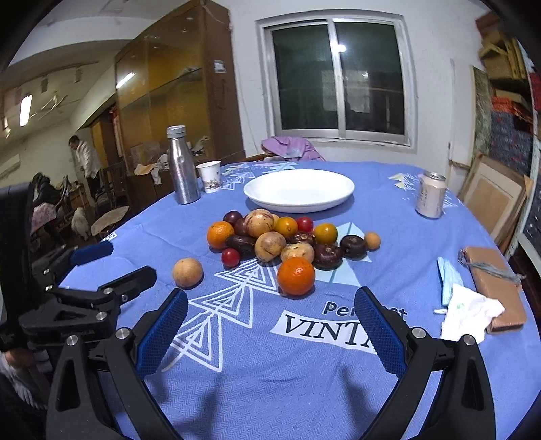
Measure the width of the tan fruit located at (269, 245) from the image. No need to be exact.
roughly 5 cm

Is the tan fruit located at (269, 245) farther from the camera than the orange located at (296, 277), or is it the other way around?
The tan fruit.

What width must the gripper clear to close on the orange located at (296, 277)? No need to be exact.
4 cm or so.

